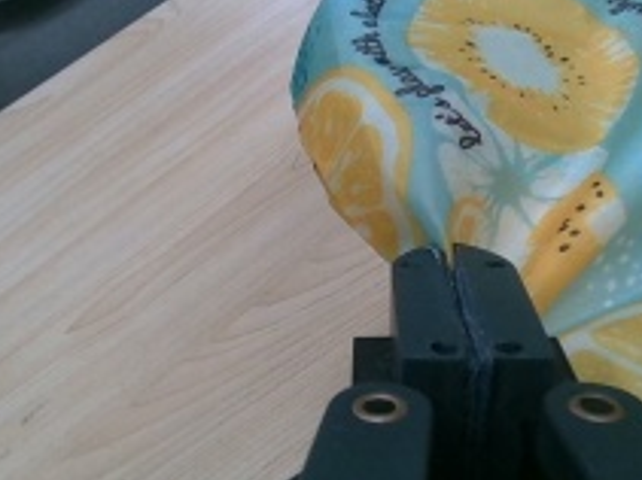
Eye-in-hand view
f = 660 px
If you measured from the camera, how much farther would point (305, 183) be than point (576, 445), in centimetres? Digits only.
24.9
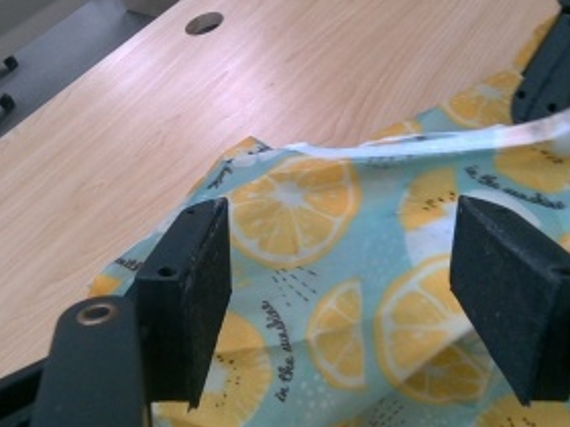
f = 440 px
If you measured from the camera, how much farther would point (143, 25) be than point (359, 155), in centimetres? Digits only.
175.1
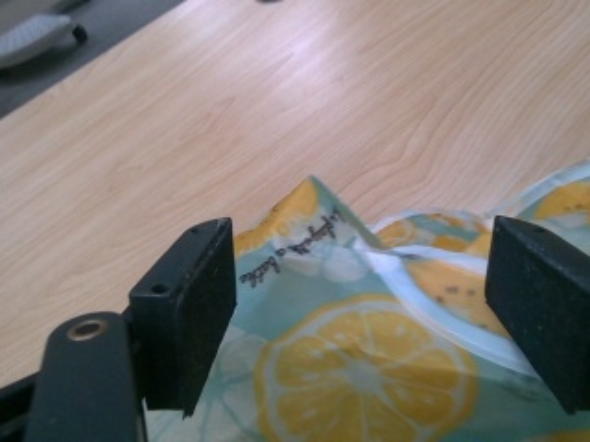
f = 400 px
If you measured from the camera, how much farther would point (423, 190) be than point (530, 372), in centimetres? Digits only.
18.7
